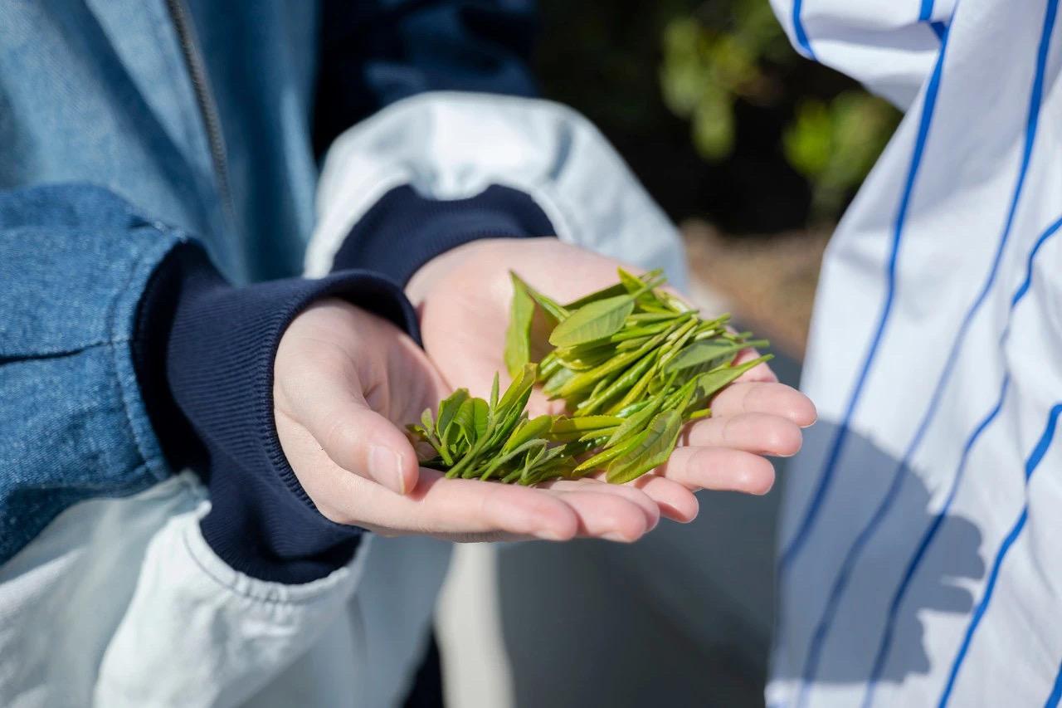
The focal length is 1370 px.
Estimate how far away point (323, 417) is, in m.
0.425
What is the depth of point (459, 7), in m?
0.633
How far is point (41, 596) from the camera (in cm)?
44.9
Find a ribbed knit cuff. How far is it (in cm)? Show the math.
Pixel: (235, 407)
Endpoints: (197, 248), (276, 579)
Span in pixels = sqrt((276 - 197)^2 + (579 - 248)^2) = 340 px
Actual span: about 12.1 cm
Distance = focal length * actual span / span in pixels = 1370 * 12.1 / 340 = 48.8 cm
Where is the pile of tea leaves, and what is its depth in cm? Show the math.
Pixel: (597, 381)
Endpoints: (421, 461), (747, 333)
Span in pixels = sqrt((747 - 421)^2 + (461 - 333)^2) = 350 px
Actual span: about 12.4 cm
Distance = focal length * actual span / span in pixels = 1370 * 12.4 / 350 = 48.5 cm
